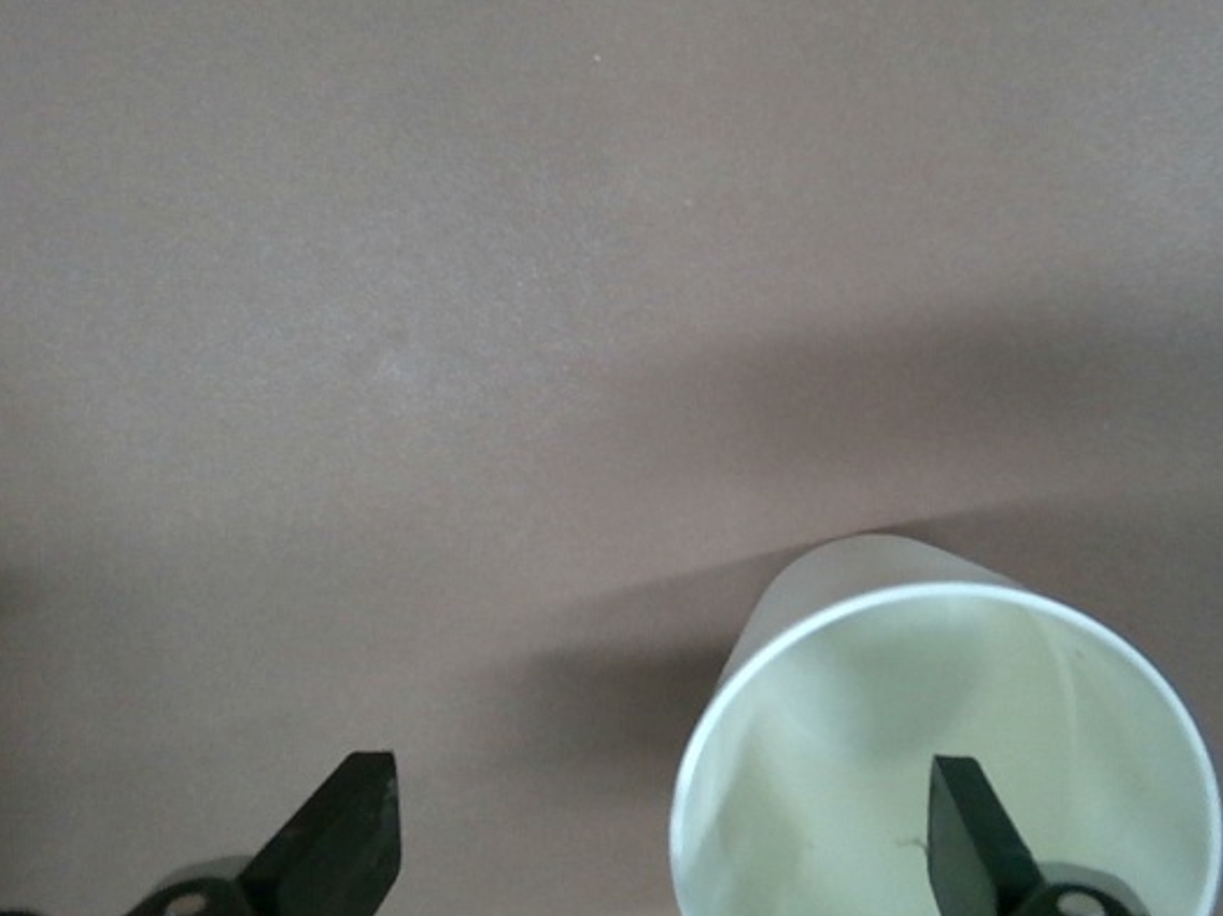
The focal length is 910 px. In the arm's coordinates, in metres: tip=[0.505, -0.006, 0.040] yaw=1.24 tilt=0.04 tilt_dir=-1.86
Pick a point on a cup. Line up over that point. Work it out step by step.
Cup: at (886, 653)
Where the gripper would land: (684, 712)
Gap right in the image ≈ 0.047 m
Gap up in the image ≈ 0.014 m
Image right, in the arm's axes = (cos(yaw), sin(yaw)) = (cos(1.24), sin(1.24)) = (0.325, 0.946)
Image up, in the arm's axes = (-sin(yaw), cos(yaw)) = (-0.946, 0.325)
Move = gap right × image right + gap up × image up = 0.047 × (0.325, 0.946) + 0.014 × (-0.946, 0.325) = (0.002, 0.049) m
New position = tip + move = (0.505, -0.006) + (0.002, 0.049) = (0.507, 0.043) m
Length of the move = √(0.002² + 0.049²) = 0.049 m
Already lined up (within 0.02 m)? 0.049 ≥ 0.02, so no
